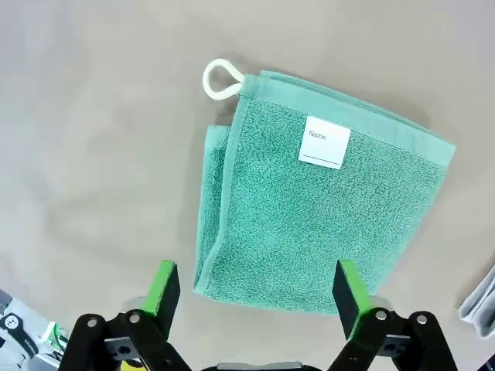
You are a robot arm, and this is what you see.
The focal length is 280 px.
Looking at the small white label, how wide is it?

3.2 cm

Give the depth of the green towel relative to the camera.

20.6 cm

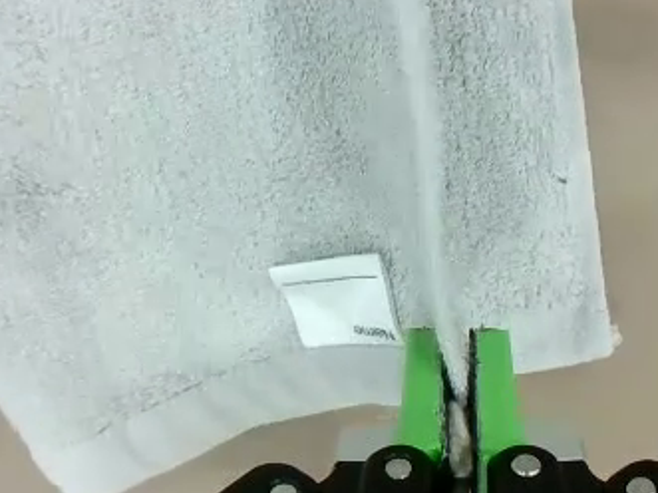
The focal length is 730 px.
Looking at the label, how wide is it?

2.7 cm

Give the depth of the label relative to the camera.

18.5 cm

